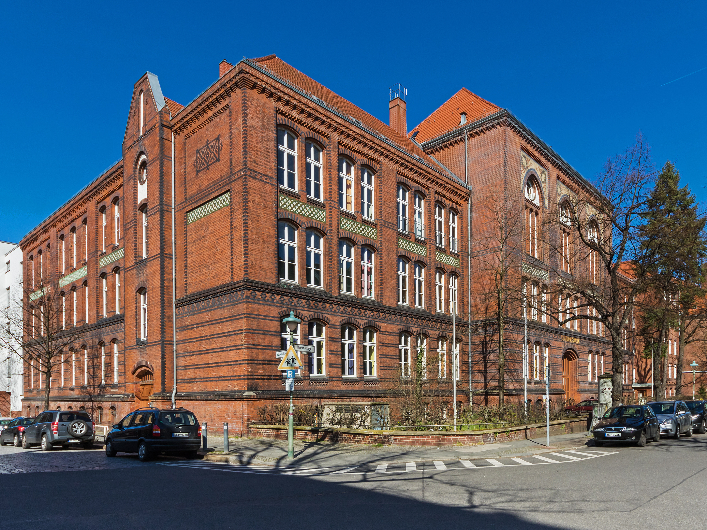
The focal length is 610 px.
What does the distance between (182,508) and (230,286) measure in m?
14.0

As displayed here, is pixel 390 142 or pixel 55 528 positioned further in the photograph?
pixel 390 142

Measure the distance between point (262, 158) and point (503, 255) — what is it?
16.3 metres

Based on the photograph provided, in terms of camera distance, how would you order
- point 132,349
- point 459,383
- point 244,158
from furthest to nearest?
point 459,383
point 132,349
point 244,158

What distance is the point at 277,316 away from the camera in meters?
23.5

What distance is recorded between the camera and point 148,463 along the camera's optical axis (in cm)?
1652

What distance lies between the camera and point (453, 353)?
23.9 meters

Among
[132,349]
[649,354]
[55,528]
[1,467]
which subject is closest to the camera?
[55,528]

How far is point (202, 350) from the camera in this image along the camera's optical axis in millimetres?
24341

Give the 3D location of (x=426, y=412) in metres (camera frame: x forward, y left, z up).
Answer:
(20.23, -2.46, -4.96)

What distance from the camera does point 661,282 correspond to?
112ft

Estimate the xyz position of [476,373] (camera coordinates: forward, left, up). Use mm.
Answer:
(34496, -7041, -6197)

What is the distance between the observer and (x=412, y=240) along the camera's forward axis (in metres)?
32.2

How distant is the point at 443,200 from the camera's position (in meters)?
34.9

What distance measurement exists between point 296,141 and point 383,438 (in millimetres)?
13467

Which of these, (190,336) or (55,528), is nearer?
(55,528)

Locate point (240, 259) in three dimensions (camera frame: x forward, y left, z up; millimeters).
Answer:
(22923, 4268, 225)

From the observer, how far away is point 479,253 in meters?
36.3

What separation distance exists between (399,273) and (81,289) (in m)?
19.7

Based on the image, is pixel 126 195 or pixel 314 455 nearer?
pixel 314 455

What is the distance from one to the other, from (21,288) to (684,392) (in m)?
75.9

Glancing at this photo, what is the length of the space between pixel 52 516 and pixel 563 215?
22290 mm

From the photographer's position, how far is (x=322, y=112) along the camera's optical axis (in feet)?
87.5
